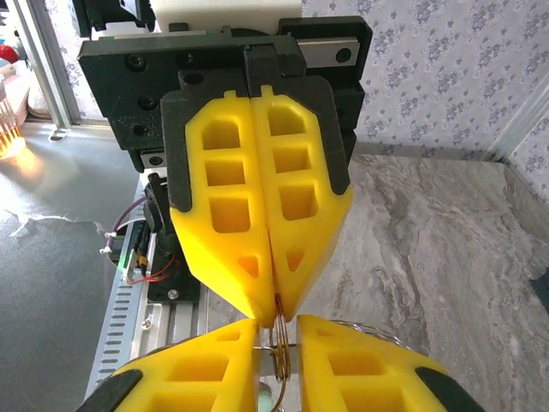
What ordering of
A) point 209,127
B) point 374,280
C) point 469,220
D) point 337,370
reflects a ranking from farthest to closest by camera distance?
1. point 469,220
2. point 374,280
3. point 209,127
4. point 337,370

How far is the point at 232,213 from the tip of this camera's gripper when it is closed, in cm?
3.6

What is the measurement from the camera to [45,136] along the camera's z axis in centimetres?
64.0

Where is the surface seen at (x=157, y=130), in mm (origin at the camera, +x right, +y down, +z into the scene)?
(-46, -29, 130)

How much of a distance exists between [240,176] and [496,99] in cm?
86.4

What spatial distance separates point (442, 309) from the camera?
51.4 cm

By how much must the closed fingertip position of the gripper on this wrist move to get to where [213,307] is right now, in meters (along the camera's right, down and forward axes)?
(-0.087, 0.104, 0.368)

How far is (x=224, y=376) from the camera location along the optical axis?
0.06 m

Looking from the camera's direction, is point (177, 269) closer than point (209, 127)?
No

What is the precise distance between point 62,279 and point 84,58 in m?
0.45

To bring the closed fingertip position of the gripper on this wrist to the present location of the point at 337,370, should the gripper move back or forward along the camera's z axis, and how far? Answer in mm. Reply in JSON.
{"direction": "back", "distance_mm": 22}

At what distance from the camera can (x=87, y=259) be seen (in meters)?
0.48

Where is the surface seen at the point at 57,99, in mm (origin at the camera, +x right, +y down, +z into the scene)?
(-415, -203, 629)

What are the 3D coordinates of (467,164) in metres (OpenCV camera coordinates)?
(0.458, -0.101, 0.796)

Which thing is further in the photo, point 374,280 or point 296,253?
point 374,280

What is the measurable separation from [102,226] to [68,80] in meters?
0.32

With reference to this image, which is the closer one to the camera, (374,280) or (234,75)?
(234,75)

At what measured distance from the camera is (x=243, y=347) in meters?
0.07

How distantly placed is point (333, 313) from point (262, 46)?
0.43 m

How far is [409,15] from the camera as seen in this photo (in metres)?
0.60

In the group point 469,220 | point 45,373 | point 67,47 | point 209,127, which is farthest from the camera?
point 469,220

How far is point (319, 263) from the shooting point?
0.304ft

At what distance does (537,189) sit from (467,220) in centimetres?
26.0

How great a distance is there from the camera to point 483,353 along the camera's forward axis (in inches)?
18.69

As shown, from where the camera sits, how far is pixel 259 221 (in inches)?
3.53

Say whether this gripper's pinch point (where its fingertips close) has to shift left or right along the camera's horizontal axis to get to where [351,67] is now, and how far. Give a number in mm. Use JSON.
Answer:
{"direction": "right", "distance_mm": 30}

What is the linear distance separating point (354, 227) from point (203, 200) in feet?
1.77
